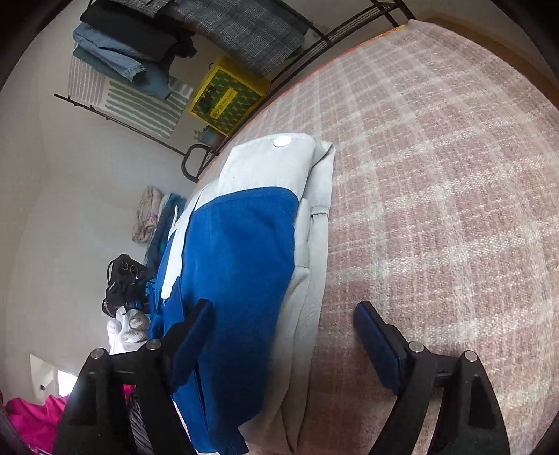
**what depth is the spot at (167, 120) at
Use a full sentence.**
Measured from the camera, the spot at (167, 120) is 96.0 cm away.

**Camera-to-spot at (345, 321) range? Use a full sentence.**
The camera is separated from the spot at (345, 321) by 11.9 cm.

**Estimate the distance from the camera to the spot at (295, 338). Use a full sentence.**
From where the picture was taken, the spot at (295, 338) is about 12.3 cm away.

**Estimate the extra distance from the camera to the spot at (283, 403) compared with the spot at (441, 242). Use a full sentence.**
The range offset of the spot at (283, 403) beyond the spot at (441, 242) is 2.0 cm.

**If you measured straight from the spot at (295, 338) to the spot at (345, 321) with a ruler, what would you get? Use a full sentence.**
A string stretched from the spot at (295, 338) to the spot at (345, 321) would measure 3.2 cm.

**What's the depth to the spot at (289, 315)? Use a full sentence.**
From the lens, the spot at (289, 315) is about 12.3 cm away.

